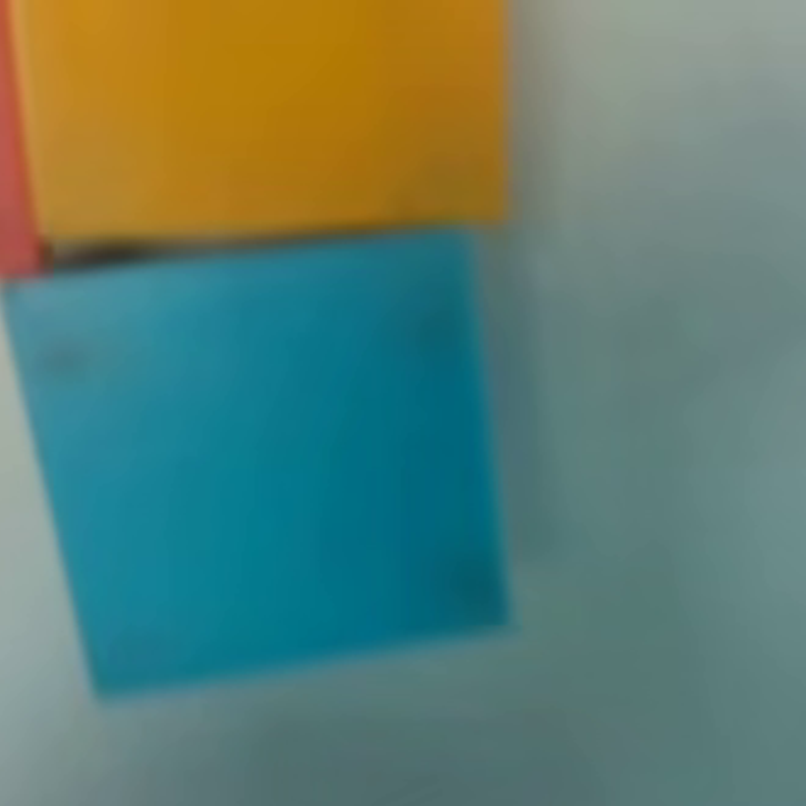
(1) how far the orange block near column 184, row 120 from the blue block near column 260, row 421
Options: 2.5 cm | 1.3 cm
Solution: 2.5 cm
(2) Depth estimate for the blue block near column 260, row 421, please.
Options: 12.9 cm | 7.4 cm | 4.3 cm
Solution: 12.9 cm
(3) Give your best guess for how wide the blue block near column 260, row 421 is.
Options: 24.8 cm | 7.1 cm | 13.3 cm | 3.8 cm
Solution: 3.8 cm
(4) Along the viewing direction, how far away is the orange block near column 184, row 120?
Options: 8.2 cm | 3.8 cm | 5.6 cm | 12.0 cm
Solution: 12.0 cm
